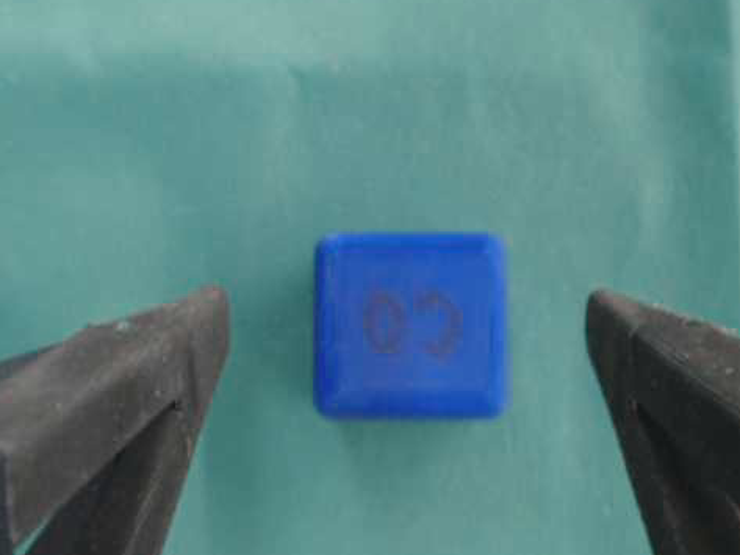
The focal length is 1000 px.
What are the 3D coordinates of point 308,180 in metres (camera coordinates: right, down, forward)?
(-0.016, -0.026, 0.266)

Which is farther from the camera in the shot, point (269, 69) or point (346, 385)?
point (269, 69)

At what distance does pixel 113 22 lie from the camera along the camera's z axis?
274 mm

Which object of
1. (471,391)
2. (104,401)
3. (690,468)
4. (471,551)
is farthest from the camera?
(471,551)

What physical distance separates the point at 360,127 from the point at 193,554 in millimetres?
119

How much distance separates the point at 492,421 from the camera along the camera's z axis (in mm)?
252

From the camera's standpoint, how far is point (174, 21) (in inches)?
10.77

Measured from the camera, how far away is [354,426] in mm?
253

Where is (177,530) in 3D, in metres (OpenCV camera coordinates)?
(-0.048, 0.063, 0.249)

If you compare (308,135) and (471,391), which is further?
(308,135)

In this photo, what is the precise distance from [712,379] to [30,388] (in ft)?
0.253

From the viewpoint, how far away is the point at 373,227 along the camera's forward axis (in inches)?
10.28

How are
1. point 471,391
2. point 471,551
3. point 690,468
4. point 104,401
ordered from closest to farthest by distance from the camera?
point 104,401
point 690,468
point 471,391
point 471,551

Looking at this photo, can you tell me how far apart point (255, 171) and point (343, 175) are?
0.077 ft

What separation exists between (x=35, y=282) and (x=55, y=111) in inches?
1.85

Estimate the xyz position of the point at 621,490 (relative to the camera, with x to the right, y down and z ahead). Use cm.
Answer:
(6.3, 5.3, 24.9)

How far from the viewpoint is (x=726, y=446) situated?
11.0 centimetres

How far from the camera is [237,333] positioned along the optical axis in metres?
0.258

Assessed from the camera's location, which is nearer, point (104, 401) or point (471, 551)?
point (104, 401)

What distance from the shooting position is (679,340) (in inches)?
5.18

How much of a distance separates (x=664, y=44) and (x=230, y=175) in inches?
4.82

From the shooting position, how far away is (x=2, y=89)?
27.1cm

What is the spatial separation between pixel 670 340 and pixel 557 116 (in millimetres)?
145
